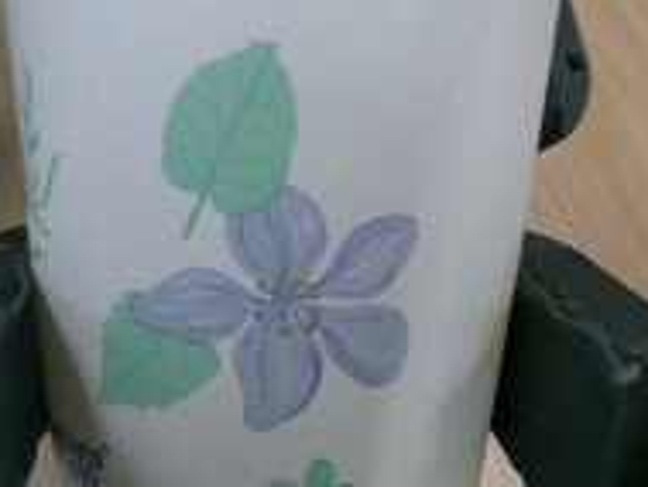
Q1. For this image, determine the depth of the spot at pixel (317, 396). Reply in plain English.
A1. About 0.072 m from the camera.

Q2. The spot at pixel (471, 320) and the spot at pixel (632, 217): which is further from the camera? Reply in plain English.
A2. Farther: the spot at pixel (632, 217)

Q3. What's the distance from my viewpoint to the spot at pixel (162, 375)? Reply in plain English.
A3. The spot at pixel (162, 375) sits about 0.071 m away.

Q4. From the camera, how far is the spot at pixel (1, 402)? Reply in plain English.
A4. Its depth is about 0.068 m.

Q5. If I drew a straight line from the spot at pixel (330, 320) to the spot at pixel (1, 402), how long would it be? Reply in plain English.
A5. They're about 0.033 m apart.

Q6. Distance from camera to the spot at pixel (330, 320): does it exceed 0.1 m? Reply YES or NO.
A6. NO

